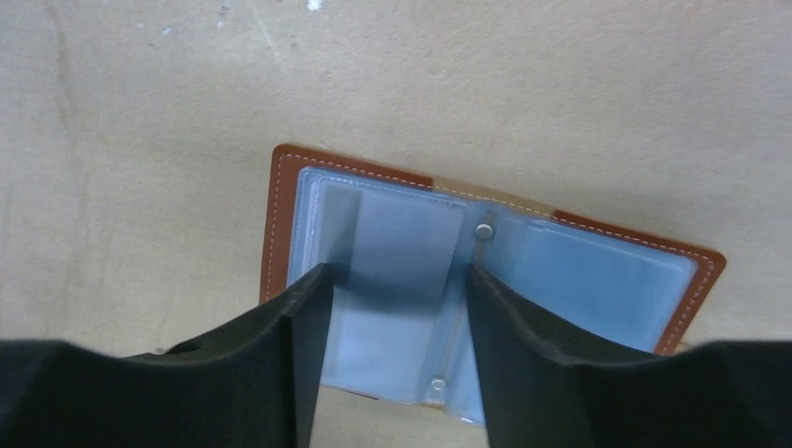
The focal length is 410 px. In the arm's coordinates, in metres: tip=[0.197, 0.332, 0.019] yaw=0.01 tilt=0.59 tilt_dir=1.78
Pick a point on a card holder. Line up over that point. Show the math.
Card holder: pixel (380, 221)
Spot straight below the gripper: (402, 264)
Gap right in the picture ≈ -0.008 m
Gap up in the picture ≈ 0.017 m
Picture right, in the arm's axes = (cos(yaw), sin(yaw)) = (cos(0.01), sin(0.01)) = (1.000, 0.010)
Picture up, in the arm's axes = (-sin(yaw), cos(yaw)) = (-0.010, 1.000)
Move = gap right × picture right + gap up × picture up = -0.008 × (1.000, 0.010) + 0.017 × (-0.010, 1.000) = (-0.008, 0.017) m
New position = tip + move = (0.197, 0.332) + (-0.008, 0.017) = (0.189, 0.349) m
Distance to move = √((-0.008)² + 0.017²) = 0.019 m
Already lined up (within 0.02 m)? 0.019 < 0.02, so yes
